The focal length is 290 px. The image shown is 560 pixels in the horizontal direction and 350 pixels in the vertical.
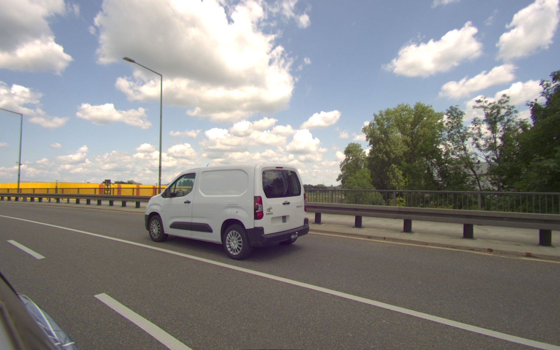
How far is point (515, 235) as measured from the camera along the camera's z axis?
7.01 m

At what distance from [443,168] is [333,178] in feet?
118

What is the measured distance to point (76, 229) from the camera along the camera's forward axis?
30.4 ft

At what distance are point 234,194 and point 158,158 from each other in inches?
610

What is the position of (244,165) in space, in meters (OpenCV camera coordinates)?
(-0.58, -0.15, 5.43)

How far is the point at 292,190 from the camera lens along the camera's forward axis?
4687 mm

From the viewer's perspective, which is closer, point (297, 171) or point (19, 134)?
point (297, 171)

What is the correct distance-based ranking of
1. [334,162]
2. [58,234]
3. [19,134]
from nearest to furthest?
[334,162]
[58,234]
[19,134]

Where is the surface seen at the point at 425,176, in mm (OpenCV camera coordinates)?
(18711, 255, 36400)

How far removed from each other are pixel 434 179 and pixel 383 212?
3258 cm

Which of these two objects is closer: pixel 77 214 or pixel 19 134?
pixel 77 214

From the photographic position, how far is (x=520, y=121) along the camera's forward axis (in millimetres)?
29503

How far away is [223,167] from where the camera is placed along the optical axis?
19.2 feet

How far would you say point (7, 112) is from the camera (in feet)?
94.6

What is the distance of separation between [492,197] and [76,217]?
37160 mm

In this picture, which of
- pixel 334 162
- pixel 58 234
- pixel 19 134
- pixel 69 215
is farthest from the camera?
pixel 19 134

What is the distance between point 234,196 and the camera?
17.8 ft

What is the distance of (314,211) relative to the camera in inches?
183

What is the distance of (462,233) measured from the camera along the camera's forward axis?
7.40m

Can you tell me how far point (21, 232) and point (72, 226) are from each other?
1.39m

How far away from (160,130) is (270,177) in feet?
54.5

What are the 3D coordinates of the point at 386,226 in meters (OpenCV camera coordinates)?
(3.27, 1.50, 8.59)

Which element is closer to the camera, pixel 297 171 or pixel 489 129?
pixel 297 171
